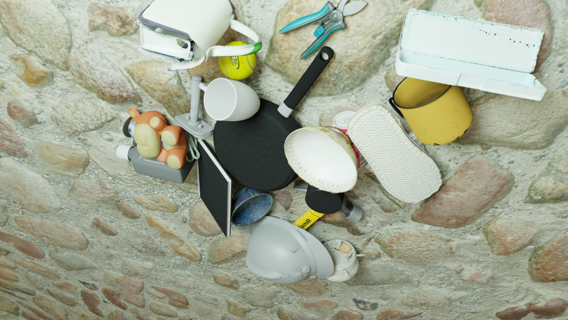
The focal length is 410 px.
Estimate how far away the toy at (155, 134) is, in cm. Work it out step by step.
Opposite edges: (124, 124), (187, 148)
Actual size ~ 14.4 cm
Apparent size = sqrt((187 - 124)**2 + (148 - 124)**2) = 67 px
Distance from the camera = focal length * actual size / apparent size = 410 * 14.4 / 67 = 88.1 cm
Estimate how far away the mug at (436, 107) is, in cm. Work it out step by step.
Opposite edges: (390, 104), (469, 105)
Actual size ~ 13.0 cm
Apparent size = sqrt((469 - 390)**2 + (105 - 104)**2) = 79 px
Distance from the camera = focal length * actual size / apparent size = 410 * 13.0 / 79 = 67.5 cm
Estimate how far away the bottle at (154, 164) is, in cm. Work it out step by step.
Opposite edges: (116, 154), (190, 171)
Actual size ~ 17.5 cm
Apparent size = sqrt((190 - 116)**2 + (171 - 154)**2) = 76 px
Distance from the camera = focal length * actual size / apparent size = 410 * 17.5 / 76 = 94.4 cm
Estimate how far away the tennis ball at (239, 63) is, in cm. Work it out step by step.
Opposite edges: (237, 40), (237, 80)
Actual size ~ 6.9 cm
Apparent size = 80 - 40 = 40 px
Distance from the camera = focal length * actual size / apparent size = 410 * 6.9 / 40 = 70.7 cm
